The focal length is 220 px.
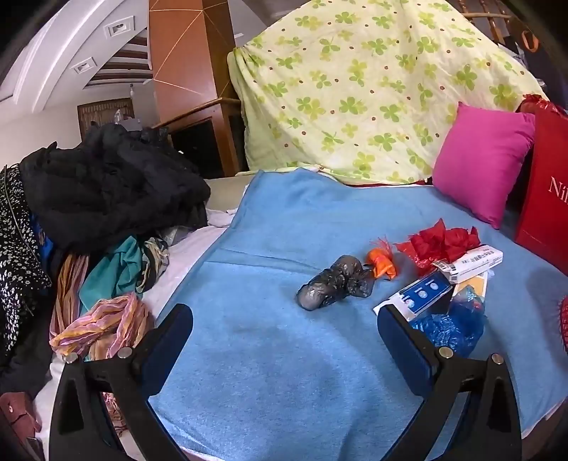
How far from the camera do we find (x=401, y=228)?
44.4 cm

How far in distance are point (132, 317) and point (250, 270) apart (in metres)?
0.236

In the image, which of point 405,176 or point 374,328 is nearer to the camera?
point 374,328

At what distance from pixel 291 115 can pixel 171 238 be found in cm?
73.3

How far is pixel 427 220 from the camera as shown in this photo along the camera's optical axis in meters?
0.446

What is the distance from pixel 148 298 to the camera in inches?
15.46

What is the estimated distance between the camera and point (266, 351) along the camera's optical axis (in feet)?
0.833

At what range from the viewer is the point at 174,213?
0.564 meters

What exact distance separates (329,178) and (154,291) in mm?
650

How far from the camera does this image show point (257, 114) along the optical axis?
37.32 inches

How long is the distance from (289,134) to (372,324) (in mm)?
857

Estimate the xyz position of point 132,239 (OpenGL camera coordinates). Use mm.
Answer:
(-373, 10, -448)

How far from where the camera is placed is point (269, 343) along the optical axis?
26.5 cm

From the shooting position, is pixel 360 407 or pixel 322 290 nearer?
pixel 360 407

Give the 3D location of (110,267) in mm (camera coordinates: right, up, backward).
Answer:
(-400, -56, -384)

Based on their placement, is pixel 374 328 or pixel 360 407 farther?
pixel 374 328

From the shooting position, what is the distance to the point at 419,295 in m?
0.215

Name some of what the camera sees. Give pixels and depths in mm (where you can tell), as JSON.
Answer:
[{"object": "crumpled grey-black plastic bag", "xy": [334, 282], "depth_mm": 291}, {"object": "blue plastic bag", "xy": [453, 328], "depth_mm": 156}, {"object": "blue blanket", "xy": [284, 355], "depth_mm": 245}, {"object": "blue-and-white box", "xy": [421, 294], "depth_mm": 215}, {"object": "orange wrapper", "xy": [382, 264], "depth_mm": 322}, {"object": "white carton", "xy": [472, 262]}]
